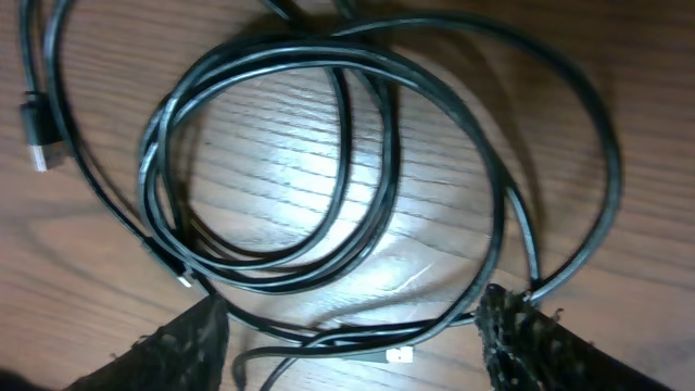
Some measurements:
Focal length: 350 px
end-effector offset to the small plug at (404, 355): 1.2 inches to the right, 3.3 inches down, 2.4 inches forward
